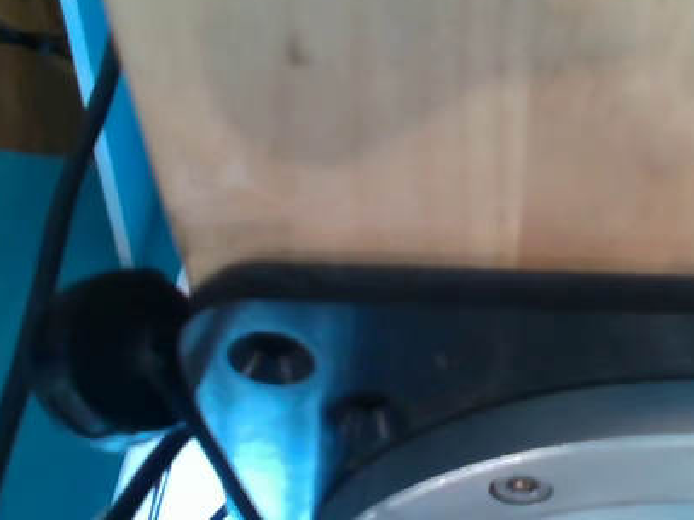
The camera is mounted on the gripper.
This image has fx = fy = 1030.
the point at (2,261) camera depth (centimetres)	129.0
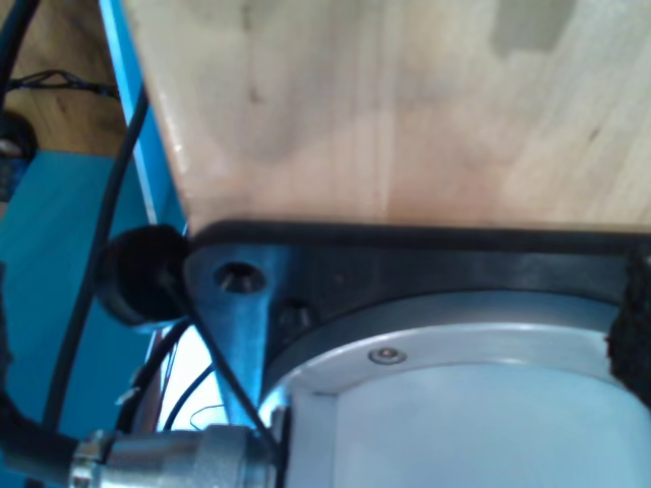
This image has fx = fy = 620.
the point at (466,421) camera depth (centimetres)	12.9
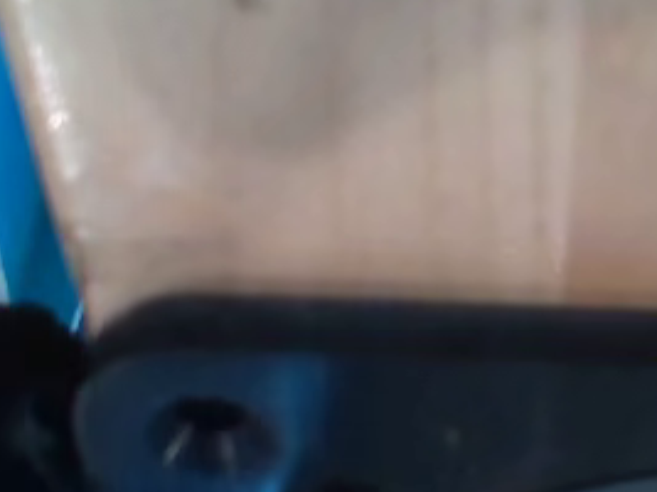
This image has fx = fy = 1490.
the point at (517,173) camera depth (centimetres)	11.9
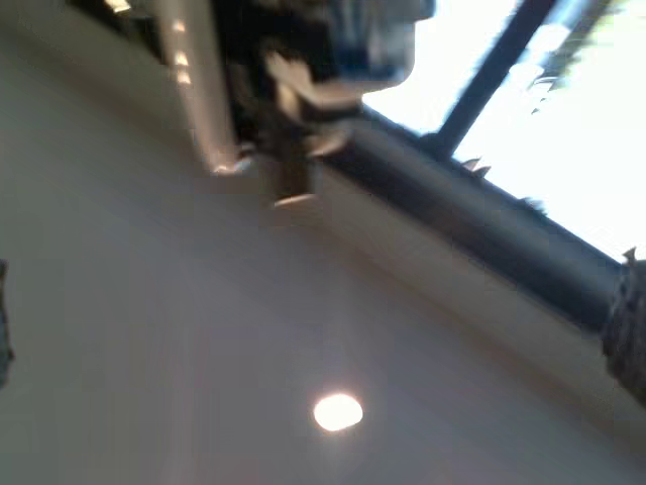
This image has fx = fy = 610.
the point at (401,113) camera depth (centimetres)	166.4
